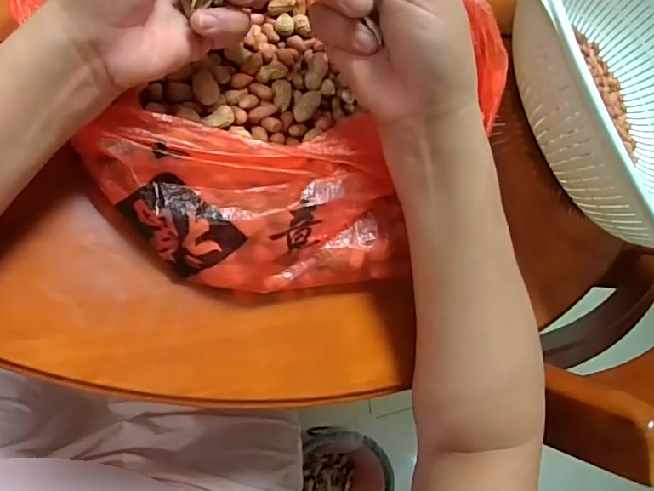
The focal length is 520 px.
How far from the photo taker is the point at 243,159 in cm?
24.5

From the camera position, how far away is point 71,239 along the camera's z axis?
0.820 feet

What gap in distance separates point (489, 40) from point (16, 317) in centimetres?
31.0

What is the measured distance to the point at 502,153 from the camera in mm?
391

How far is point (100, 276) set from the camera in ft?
0.83

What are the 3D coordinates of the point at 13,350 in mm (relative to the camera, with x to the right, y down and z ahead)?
(-155, 56, 226)

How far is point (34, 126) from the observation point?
0.606 ft

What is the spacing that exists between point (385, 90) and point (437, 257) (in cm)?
8.7

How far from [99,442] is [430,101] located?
0.44 metres

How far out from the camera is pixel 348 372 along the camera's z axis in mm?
300

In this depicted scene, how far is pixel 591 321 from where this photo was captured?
0.51 meters

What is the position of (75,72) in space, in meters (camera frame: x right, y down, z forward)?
(-0.099, -0.071, 0.186)

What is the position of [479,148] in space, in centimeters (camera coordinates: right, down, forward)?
(7.6, -4.5, 24.3)

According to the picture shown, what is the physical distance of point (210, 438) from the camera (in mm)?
513

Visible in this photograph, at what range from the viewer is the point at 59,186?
9.83 inches

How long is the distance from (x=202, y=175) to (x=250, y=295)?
0.07 metres
